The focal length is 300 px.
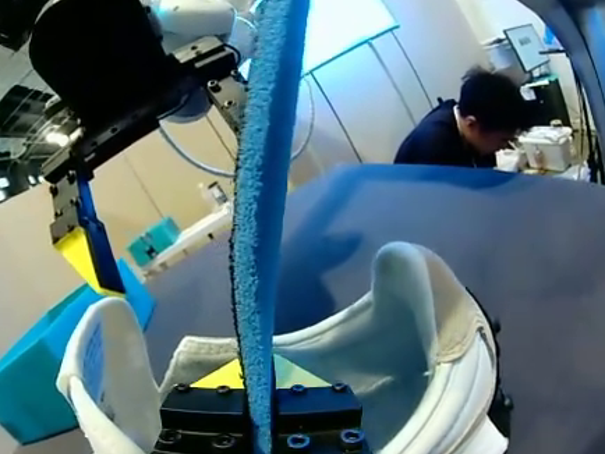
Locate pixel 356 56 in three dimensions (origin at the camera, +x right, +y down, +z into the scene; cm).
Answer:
(43.0, -124.9, 188.9)

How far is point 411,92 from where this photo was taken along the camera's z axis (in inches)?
81.73

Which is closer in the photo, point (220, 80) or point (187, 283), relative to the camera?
point (220, 80)

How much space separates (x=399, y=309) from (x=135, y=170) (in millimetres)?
2402

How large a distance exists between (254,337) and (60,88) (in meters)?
0.16

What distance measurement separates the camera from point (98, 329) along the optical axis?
8.9 cm

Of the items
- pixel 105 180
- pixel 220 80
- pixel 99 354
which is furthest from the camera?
pixel 105 180

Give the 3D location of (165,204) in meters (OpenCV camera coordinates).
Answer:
(-1.062, -0.190, 2.120)

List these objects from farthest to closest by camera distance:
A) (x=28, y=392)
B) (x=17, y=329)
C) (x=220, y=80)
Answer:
(x=17, y=329) → (x=28, y=392) → (x=220, y=80)

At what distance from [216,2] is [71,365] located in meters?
0.36

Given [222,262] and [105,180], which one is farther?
[105,180]

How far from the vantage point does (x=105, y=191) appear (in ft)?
6.80

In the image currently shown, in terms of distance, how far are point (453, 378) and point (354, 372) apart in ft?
0.23

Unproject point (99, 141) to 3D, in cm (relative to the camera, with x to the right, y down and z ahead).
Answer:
(-11.5, -5.2, 13.6)

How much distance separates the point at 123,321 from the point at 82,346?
0.03 m

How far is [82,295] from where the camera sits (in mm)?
361

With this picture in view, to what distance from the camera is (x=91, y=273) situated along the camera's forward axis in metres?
0.10

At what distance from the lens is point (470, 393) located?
77 mm

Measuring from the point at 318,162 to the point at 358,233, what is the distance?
1737 mm

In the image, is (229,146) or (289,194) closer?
(289,194)

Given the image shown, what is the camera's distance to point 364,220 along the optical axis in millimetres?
461

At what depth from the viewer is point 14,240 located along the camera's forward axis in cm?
152.3

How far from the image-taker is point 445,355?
0.08 meters
